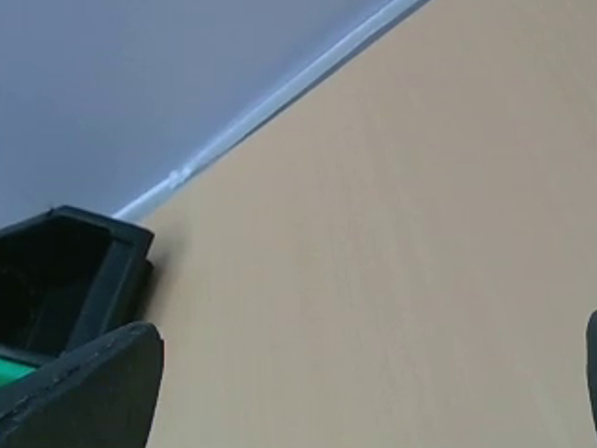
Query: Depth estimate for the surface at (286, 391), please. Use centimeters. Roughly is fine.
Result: Approximately 43 cm.
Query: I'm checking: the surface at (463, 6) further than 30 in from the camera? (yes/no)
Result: no
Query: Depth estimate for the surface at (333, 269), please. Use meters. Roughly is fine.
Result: Roughly 0.46 m from the viewpoint.
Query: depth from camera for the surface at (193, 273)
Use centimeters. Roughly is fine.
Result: Roughly 56 cm from the viewpoint.
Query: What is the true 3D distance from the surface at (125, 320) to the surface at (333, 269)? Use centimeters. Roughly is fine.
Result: About 18 cm apart.
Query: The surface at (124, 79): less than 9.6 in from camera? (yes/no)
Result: no
